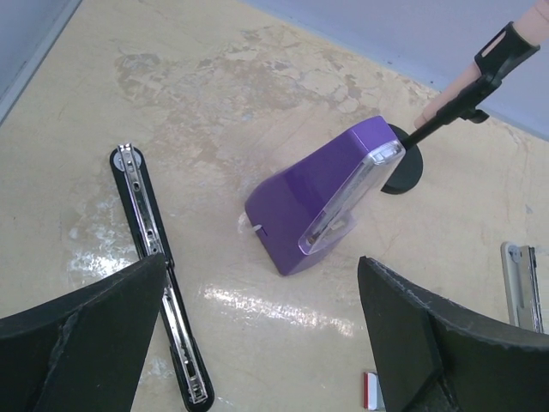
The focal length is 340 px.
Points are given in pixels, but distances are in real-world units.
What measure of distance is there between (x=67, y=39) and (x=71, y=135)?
13.4 cm

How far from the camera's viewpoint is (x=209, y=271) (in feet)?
1.219

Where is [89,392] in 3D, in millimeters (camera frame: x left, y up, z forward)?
(51, -49, 88)

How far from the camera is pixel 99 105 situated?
393mm

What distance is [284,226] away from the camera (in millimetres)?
348

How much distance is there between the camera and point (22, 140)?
35.3cm

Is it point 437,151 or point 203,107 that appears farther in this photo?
point 437,151

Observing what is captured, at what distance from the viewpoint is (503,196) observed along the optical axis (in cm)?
57.3

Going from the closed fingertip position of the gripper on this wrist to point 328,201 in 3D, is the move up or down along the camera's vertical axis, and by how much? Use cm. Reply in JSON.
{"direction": "up", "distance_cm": 3.1}

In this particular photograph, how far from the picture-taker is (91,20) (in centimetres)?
42.7

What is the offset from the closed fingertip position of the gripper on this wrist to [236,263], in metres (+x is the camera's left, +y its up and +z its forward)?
(0.042, -0.039, 0.236)

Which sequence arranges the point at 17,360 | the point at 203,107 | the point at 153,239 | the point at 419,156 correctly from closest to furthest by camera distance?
the point at 17,360, the point at 153,239, the point at 203,107, the point at 419,156

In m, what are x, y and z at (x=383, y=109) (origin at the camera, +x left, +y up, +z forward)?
(-0.171, 0.163, 0.548)

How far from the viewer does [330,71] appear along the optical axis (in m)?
0.538

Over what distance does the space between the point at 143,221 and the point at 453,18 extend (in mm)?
552

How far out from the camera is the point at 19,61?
383 mm

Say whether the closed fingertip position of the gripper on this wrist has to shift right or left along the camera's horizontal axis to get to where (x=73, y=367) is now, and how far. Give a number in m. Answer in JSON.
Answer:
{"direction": "left", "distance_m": 0.042}

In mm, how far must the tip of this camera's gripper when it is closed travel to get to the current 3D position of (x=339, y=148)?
138

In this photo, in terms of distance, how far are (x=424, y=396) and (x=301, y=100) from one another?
0.462 m

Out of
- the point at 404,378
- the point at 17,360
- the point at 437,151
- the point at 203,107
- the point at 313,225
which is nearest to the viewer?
the point at 17,360

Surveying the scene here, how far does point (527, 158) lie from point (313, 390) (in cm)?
59.0

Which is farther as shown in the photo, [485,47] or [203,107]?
[203,107]

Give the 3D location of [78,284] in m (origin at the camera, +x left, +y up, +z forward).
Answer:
(0.199, -0.075, 0.326)

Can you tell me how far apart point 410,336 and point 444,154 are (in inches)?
21.25

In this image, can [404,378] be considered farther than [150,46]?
No

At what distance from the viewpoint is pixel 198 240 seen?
0.379 metres

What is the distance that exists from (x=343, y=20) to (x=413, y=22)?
11.3 centimetres
